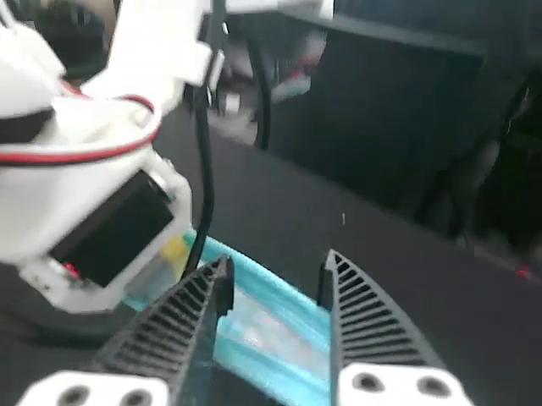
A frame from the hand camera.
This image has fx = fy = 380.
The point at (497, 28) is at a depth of 559 millimetres.
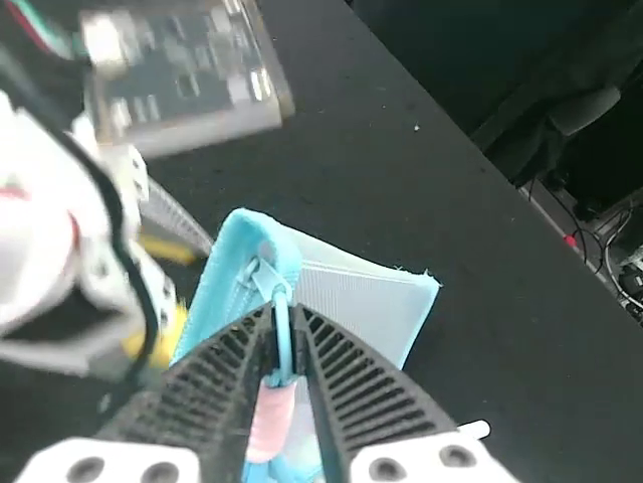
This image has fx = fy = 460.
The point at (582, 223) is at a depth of 1516 millimetres.
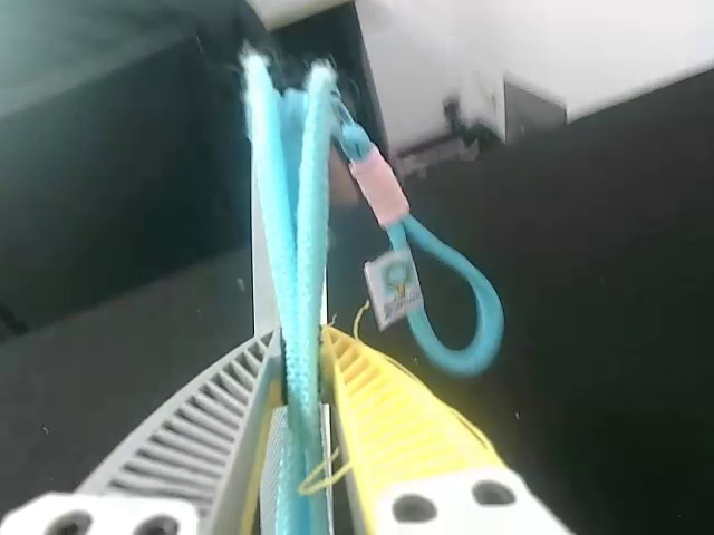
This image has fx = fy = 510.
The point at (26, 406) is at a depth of 447 millimetres.
